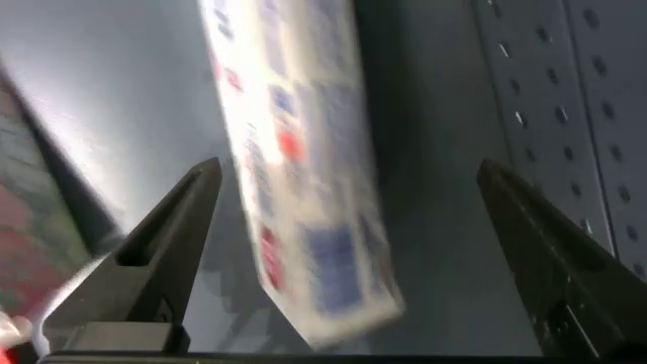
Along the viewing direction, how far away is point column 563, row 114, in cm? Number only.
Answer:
21.9
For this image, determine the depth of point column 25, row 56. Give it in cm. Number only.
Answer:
13.6
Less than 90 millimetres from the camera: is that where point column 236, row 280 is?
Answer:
nope
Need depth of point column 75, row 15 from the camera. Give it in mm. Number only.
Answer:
143
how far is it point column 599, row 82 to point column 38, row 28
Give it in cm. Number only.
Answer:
28.7
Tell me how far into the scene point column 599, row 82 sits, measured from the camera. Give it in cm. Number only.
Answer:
19.9
